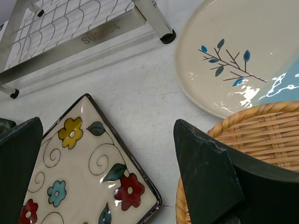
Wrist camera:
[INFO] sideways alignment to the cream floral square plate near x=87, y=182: left: 3 cm
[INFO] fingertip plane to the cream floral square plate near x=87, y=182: 3 cm
